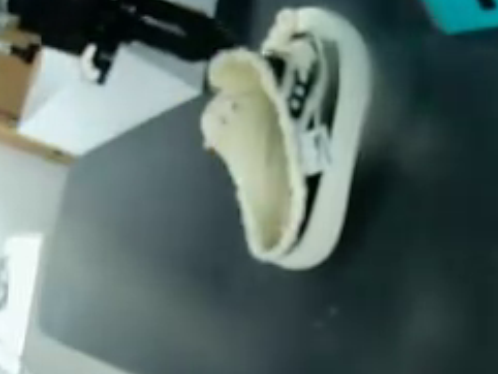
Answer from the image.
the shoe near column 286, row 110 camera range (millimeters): 313
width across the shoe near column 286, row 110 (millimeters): 140
